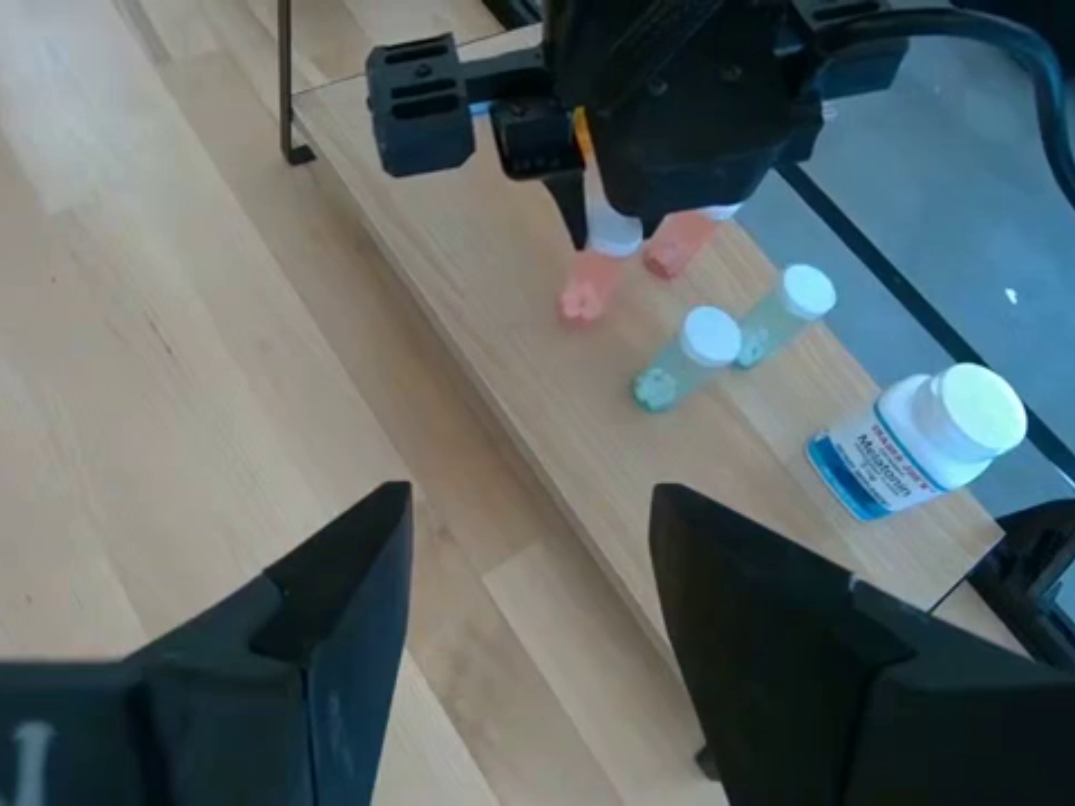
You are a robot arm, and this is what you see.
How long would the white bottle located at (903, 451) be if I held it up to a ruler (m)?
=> Roughly 0.087 metres.
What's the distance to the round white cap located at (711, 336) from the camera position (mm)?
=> About 309 millimetres.
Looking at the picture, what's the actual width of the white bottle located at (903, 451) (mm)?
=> Maybe 48 millimetres.
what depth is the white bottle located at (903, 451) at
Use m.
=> Approximately 0.313 metres.
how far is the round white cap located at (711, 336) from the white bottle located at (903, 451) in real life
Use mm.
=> Straight line: 99 millimetres.
